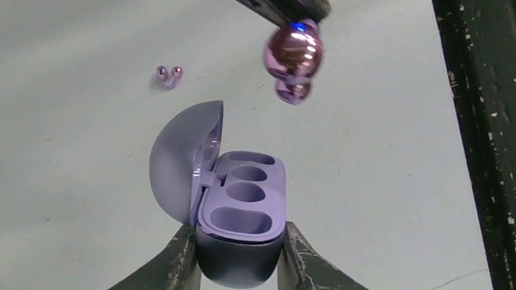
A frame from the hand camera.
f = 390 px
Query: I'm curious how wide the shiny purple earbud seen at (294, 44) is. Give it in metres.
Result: ~0.018 m
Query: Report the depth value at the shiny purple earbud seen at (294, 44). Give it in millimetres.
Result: ~116 mm
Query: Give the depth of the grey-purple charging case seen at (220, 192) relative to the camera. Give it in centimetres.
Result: ~12.7 cm
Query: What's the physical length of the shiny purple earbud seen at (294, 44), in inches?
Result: ~1.1 in
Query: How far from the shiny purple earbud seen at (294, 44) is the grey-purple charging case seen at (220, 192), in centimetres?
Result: ~5.1 cm
